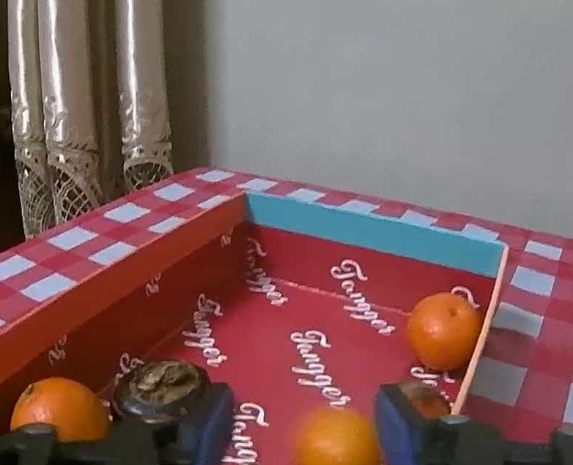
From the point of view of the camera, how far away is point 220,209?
0.322 metres

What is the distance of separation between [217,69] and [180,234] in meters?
0.389

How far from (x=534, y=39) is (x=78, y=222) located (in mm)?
437

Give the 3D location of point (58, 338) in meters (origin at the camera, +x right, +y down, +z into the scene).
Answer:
(-0.100, 0.045, 0.222)

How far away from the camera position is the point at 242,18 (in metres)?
0.588

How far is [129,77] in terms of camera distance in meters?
0.583

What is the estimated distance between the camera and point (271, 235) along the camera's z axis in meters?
0.346

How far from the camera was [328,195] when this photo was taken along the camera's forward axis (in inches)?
20.38

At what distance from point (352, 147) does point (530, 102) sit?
0.638 feet

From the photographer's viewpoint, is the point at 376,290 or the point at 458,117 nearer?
the point at 376,290

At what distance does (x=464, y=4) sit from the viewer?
0.456 meters

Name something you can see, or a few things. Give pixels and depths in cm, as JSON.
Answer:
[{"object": "orange", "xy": [335, 450], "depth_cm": 17.9}, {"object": "dark wrinkled fruit", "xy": [161, 387], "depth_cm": 21.4}, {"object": "shallow red-lined box", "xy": [356, 229], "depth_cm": 31.9}]

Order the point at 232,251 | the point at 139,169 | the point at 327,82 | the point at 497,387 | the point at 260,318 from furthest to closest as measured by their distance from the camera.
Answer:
the point at 139,169
the point at 327,82
the point at 232,251
the point at 260,318
the point at 497,387

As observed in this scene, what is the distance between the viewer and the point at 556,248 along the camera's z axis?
0.409 meters

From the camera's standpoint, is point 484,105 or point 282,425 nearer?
point 282,425

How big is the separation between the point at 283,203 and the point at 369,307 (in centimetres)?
8.2

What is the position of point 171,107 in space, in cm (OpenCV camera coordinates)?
(-14.9, -16.3, 68.5)

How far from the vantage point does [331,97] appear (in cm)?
56.2
